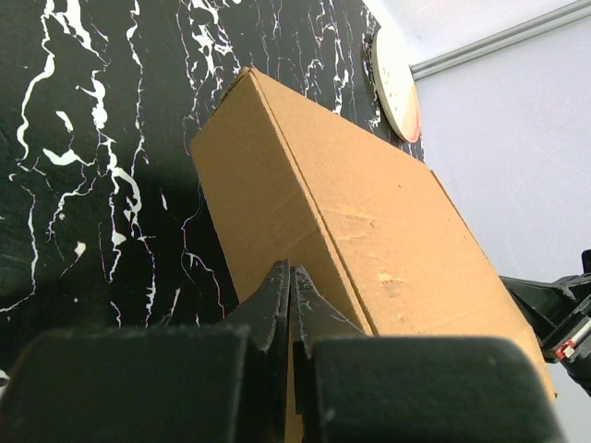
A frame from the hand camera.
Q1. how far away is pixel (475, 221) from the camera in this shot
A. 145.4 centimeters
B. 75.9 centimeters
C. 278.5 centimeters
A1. B

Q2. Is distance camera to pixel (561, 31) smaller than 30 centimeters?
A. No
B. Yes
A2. A

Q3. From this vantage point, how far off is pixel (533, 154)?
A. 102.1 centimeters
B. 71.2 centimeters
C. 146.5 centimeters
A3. B

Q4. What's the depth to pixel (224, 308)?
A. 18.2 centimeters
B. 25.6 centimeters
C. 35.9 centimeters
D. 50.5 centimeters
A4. B

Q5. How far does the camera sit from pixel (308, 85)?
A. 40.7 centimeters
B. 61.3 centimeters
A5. A

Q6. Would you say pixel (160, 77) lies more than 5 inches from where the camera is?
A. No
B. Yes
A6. B

